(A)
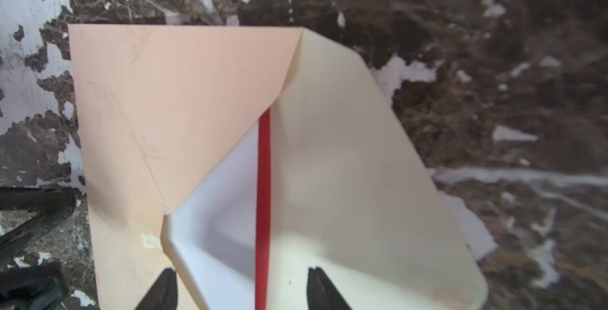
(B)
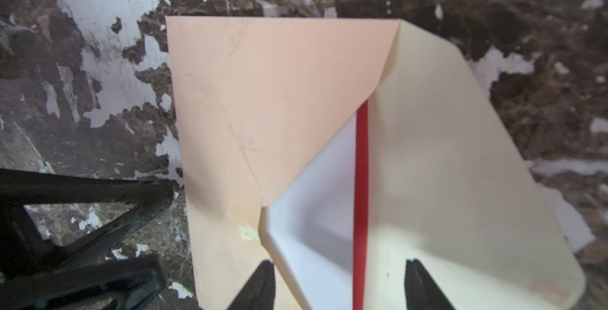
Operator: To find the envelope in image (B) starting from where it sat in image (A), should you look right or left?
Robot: right
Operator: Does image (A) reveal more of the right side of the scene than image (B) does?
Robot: yes
